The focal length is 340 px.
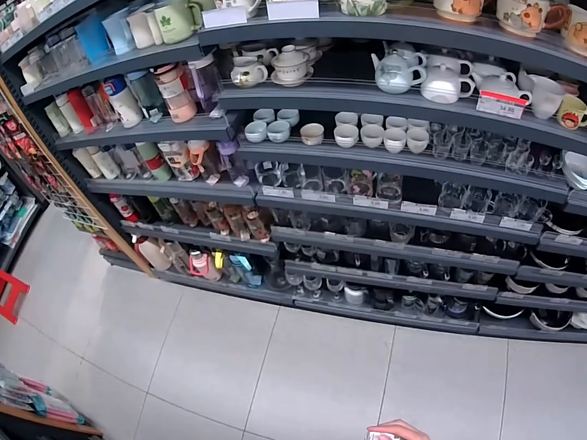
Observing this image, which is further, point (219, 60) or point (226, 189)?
point (226, 189)

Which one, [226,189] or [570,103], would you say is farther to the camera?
[226,189]

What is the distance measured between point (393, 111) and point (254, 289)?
1.19 meters

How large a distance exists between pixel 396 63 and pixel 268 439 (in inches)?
60.03

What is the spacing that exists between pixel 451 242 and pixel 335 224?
400 millimetres

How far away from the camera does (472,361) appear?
1327 millimetres

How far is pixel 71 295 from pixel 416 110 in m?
2.48

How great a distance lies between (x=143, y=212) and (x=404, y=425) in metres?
1.38

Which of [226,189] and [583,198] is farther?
[226,189]

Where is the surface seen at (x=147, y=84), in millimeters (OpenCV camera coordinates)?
(-468, -432, 926)

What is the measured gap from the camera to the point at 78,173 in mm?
1265

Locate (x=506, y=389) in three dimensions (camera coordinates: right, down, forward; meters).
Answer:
(1.006, 0.802, 1.200)

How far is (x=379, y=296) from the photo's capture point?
1370 mm

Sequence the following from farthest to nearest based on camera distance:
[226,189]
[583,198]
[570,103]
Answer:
[226,189] > [583,198] > [570,103]

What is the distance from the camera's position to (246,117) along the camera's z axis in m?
0.90

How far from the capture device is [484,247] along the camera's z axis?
984 mm

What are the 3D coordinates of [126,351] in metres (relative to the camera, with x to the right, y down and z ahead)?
(-1.039, 0.764, 1.731)

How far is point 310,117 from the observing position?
2.847ft

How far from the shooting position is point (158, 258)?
1.73m

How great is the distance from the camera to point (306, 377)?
1460mm

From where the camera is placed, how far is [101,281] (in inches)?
80.10

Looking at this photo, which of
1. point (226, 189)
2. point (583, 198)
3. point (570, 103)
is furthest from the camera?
point (226, 189)

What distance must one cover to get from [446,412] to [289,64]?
1523 mm
